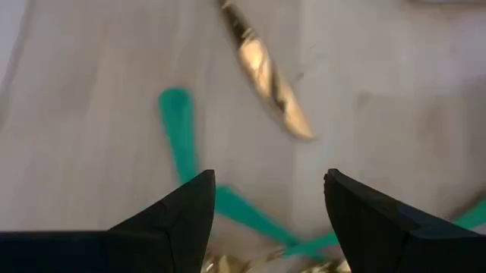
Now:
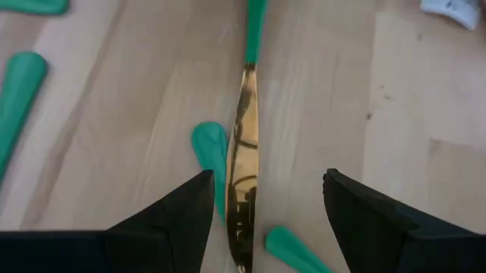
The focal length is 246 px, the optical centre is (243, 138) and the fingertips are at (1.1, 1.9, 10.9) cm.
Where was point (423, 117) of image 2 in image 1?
[351, 73]
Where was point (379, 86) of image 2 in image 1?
[308, 47]
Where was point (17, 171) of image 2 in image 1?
out of view
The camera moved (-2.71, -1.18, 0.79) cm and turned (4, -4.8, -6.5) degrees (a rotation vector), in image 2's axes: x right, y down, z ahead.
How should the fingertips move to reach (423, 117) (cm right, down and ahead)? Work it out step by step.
Match in image 1: (351, 73)
Lens distortion: small
Without the rotation = (351, 73) rotated by (-4, 4.8, 6.5) degrees = (381, 103)
Shift in x = 381 - 423 = -42 px
Pixels from centre = 381 - 243 = 138 px
Depth = (focal length · move right - pixels from centre · move ahead) / shift = (246 · (-2.71) - 138 · 0.79) / (-42) = (-666.66 - 109.02) / (-42) = -775.68 / (-42) = 18.5 cm
Right of the camera ≈ 13.7 cm
Down from the camera ≈ -1.5 cm
From the fingertips = (right, down, depth) - fingertips = (13.7, -1.5, 18.5) - (1.1, 1.9, 10.9) = (12.6, -3.4, 7.6) cm
Between the fingers? no
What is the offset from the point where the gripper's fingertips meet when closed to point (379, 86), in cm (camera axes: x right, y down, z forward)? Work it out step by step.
Match in image 1: (308, 47)
Lens distortion: small
Without the rotation = (308, 47) rotated by (-4, 4.8, 6.5) degrees = (338, 73)
Shift in x = 338 - 379 = -41 px
Pixels from centre = 338 - 243 = 95 px
Depth = (focal length · move right - pixels from centre · move ahead) / shift = (246 · (-2.71) - 95 · 0.79) / (-41) = (-666.66 - 75.05) / (-41) = -741.71 / (-41) = 18.1 cm
Right of the camera = (x - centre x) · depth / focal length = (379 - 243) · 18.1 / 246 = 10.0 cm
Down from the camera = (y - centre y) · depth / focal length = (86 - 138) · 18.1 / 246 = -3.8 cm
From the fingertips = (right, down, depth) - fingertips = (10.0, -3.8, 18.1) - (1.1, 1.9, 10.9) = (8.9, -5.7, 7.2) cm
Between the fingers? no
